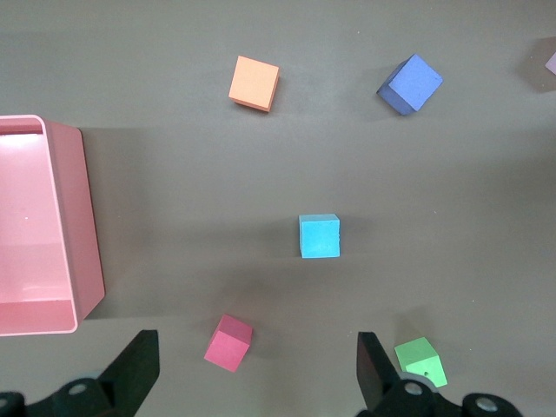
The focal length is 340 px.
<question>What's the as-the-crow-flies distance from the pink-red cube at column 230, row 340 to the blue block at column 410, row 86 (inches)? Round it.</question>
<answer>about 19 inches</answer>
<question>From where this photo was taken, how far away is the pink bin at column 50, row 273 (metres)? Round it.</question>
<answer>about 0.59 metres</answer>
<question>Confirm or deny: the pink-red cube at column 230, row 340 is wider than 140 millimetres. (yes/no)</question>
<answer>no</answer>
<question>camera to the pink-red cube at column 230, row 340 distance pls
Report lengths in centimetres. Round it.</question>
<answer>about 56 centimetres</answer>
